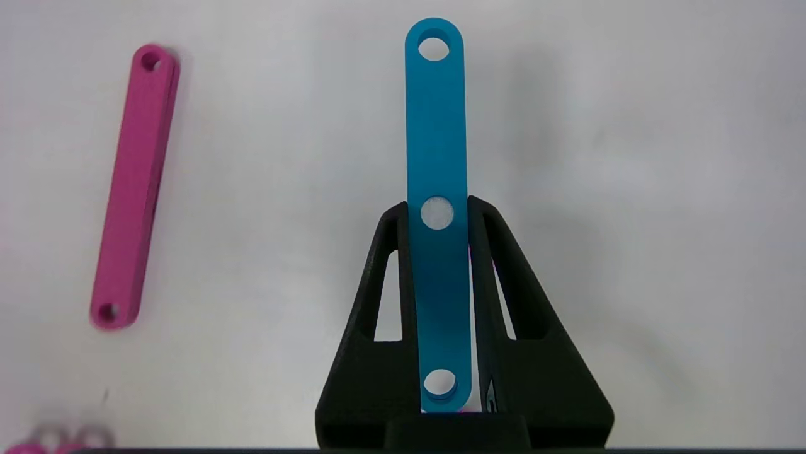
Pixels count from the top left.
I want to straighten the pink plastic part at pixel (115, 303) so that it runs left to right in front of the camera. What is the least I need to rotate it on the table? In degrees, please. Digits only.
82
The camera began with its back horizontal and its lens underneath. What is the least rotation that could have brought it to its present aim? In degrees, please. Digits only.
6
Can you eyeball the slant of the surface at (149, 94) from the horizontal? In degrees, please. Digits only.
2
